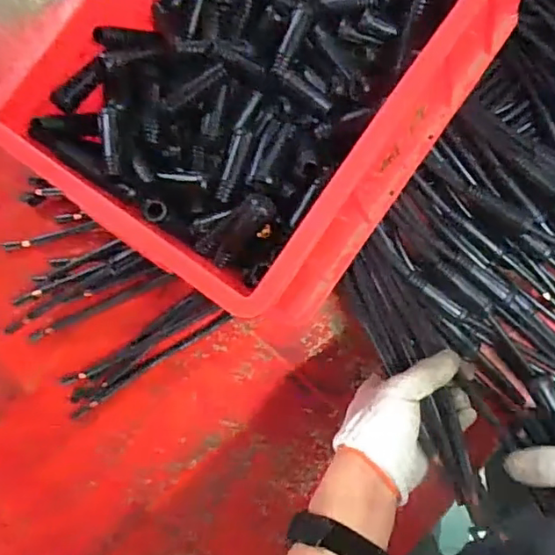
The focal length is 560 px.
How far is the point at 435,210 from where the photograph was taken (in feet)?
1.871

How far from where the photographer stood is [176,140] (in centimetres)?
55.5

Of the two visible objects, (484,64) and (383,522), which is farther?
(484,64)

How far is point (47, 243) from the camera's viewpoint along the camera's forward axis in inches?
26.90

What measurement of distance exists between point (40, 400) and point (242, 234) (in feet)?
1.007

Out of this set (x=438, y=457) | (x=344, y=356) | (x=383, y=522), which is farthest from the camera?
(x=344, y=356)

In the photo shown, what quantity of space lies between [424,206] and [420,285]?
0.276ft

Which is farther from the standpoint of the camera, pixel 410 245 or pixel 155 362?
pixel 155 362

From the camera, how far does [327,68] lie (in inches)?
21.13

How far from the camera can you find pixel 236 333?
2.080ft

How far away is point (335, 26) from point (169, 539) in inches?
21.15

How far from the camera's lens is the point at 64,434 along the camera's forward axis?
632 millimetres

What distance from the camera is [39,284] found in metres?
0.660

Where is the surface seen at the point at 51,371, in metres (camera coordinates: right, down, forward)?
(-0.232, 0.100, 0.651)

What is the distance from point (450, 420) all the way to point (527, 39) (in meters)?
0.404

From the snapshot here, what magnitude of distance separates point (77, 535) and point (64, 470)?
0.214 ft

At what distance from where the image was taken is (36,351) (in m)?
0.655

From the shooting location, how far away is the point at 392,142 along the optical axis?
1.538 ft

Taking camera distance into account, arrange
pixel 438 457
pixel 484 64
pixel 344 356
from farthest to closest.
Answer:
pixel 344 356 > pixel 484 64 > pixel 438 457

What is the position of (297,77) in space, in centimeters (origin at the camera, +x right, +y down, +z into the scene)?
(2.2, -18.6, 53.0)

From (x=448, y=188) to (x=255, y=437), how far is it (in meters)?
0.337

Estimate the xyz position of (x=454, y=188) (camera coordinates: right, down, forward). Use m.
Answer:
(0.187, -0.093, 0.566)
